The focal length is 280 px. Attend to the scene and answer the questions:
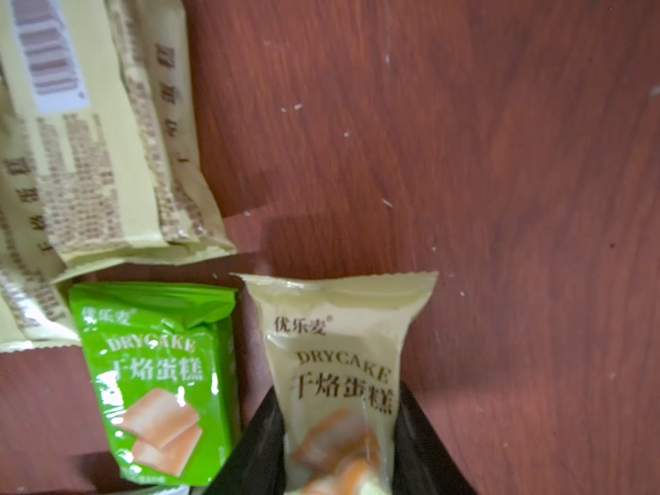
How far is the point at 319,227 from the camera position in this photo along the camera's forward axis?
3.37 inches

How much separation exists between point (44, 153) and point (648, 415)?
199 millimetres

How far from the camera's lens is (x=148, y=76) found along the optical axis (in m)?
0.064

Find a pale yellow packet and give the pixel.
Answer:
(338, 338)

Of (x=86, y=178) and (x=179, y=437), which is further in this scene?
(x=179, y=437)

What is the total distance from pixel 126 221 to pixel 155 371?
0.045 meters

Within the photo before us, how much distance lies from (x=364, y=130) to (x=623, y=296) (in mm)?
96

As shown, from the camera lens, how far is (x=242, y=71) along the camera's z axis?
0.077 m

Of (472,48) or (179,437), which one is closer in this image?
(472,48)

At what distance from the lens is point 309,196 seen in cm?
8.4

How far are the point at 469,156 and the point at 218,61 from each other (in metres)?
0.074

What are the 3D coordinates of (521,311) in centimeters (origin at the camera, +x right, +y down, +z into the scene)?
(6.3, 1.9, 8.8)

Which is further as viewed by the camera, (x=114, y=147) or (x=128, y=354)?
(x=128, y=354)

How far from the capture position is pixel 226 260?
0.091m

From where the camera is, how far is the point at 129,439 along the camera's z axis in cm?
9.4

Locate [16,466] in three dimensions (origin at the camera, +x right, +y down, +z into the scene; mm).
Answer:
(-128, 84, 120)

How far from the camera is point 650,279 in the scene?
3.24 inches

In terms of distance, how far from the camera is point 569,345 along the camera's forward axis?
90 millimetres
